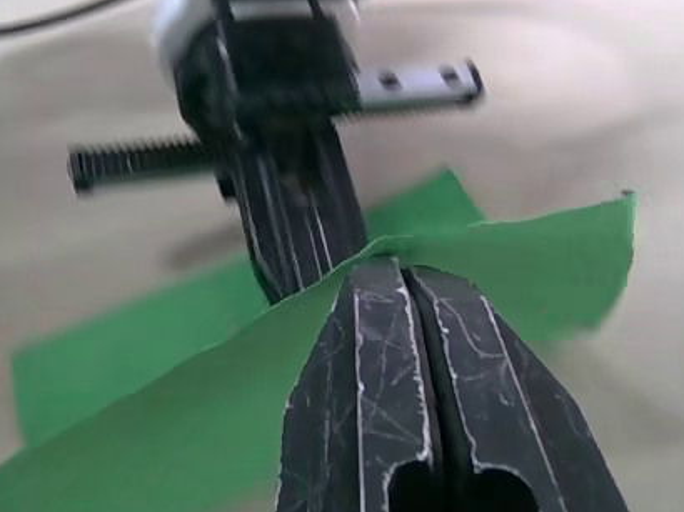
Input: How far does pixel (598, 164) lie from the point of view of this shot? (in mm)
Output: 214 mm
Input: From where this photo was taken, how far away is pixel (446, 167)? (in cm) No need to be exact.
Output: 23 cm
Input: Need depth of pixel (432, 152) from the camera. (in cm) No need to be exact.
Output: 23 cm
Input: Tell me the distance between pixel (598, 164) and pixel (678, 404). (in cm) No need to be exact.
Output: 9 cm
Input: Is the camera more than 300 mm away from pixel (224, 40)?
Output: No
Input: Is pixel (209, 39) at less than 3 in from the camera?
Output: No
